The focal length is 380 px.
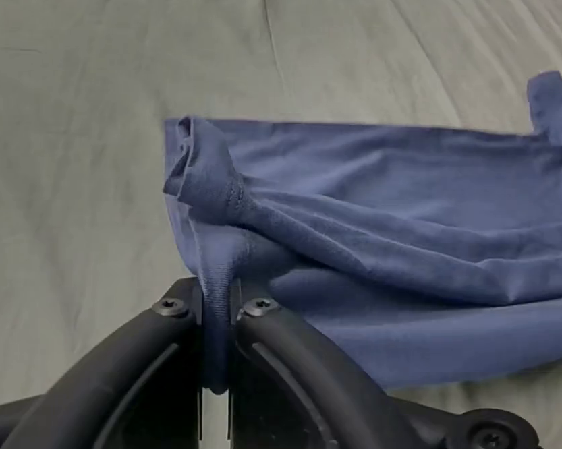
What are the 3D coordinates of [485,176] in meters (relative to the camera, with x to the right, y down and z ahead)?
(0.203, -0.035, 0.351)

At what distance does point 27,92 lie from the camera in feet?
1.001

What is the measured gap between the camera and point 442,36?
50.6 centimetres

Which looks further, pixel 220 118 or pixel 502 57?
pixel 502 57

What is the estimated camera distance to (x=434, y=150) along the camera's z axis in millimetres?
359

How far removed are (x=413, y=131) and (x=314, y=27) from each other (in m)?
0.201

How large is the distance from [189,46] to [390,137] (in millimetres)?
238

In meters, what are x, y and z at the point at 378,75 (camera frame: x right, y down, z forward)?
(0.120, -0.168, 0.422)

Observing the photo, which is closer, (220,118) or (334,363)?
(334,363)

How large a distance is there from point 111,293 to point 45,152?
0.141 metres

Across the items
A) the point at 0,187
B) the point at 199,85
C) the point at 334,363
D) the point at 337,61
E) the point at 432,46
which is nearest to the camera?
the point at 334,363

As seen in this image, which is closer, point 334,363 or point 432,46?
point 334,363

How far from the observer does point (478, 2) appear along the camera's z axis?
0.616 m

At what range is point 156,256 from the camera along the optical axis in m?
0.268

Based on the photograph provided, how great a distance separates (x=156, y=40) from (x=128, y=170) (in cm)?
18.4

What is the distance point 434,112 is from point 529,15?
1.783ft

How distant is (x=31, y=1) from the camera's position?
0.375m

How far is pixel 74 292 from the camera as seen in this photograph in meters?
0.241

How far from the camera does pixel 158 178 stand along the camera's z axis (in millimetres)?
297

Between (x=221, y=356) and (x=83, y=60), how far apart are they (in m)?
0.368

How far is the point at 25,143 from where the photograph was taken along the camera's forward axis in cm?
28.0

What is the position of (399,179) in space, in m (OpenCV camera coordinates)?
(0.105, -0.035, 0.331)

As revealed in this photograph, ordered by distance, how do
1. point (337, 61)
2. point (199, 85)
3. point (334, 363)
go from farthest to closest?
1. point (337, 61)
2. point (199, 85)
3. point (334, 363)
